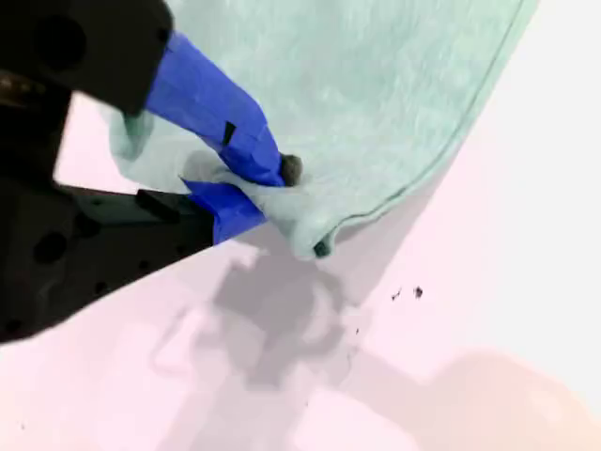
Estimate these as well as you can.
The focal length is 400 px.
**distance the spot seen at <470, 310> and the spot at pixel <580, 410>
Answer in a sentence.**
The 3D distance between the spot seen at <470, 310> and the spot at pixel <580, 410> comes to 0.034 m.

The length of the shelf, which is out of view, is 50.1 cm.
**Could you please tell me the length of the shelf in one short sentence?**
The shelf is 50.1 cm long.

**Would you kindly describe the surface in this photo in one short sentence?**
It is a plain, pale white surface with a few small dark marks.

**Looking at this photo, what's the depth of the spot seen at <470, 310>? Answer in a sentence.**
The distance from the camera to the spot seen at <470, 310> comes out to 0.117 m.

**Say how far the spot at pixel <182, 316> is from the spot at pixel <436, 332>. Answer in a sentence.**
From the spot at pixel <182, 316> to the spot at pixel <436, 332> it is 0.107 m.

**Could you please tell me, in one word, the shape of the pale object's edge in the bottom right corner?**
Curved

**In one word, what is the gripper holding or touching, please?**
Cloth

